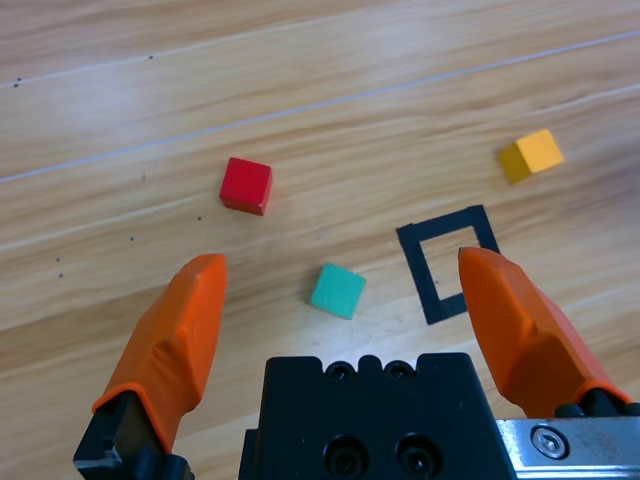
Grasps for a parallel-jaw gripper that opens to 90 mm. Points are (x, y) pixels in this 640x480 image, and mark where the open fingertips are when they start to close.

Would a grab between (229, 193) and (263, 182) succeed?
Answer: No

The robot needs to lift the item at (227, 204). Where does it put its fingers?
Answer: [[218, 183], [278, 199]]

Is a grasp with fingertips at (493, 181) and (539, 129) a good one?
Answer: Yes

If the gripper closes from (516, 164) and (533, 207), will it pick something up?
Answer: No

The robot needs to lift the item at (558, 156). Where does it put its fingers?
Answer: [[501, 132], [540, 193]]

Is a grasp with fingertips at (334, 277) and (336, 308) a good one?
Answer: No

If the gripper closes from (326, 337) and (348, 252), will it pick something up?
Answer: Yes

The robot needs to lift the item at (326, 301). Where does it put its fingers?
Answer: [[304, 280], [362, 305]]

